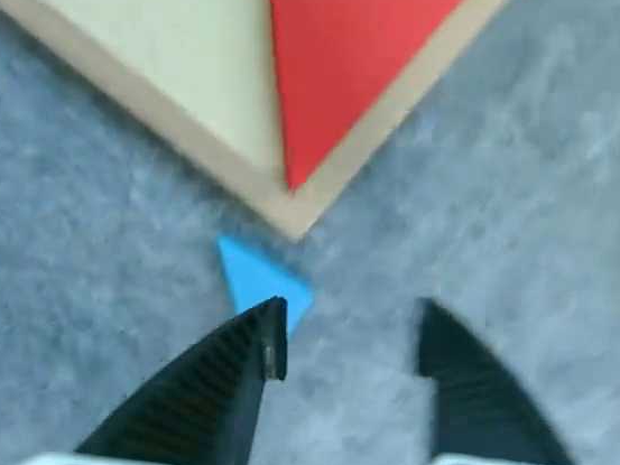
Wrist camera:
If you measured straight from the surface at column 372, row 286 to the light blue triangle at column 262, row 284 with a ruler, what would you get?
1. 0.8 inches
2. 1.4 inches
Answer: 2. 1.4 inches
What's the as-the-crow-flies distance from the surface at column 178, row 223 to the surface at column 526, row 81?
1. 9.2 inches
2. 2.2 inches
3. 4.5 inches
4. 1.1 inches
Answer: 3. 4.5 inches
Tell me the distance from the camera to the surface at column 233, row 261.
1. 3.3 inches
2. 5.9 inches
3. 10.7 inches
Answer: 2. 5.9 inches
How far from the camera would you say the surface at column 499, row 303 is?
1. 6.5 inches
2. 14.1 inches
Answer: 1. 6.5 inches
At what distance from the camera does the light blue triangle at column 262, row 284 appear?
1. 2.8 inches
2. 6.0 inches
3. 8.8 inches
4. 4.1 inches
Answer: 2. 6.0 inches
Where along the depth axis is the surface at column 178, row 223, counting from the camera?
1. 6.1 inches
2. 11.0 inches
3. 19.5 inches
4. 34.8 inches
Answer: 1. 6.1 inches
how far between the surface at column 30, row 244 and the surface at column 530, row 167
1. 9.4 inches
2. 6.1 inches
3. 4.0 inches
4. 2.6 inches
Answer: 2. 6.1 inches
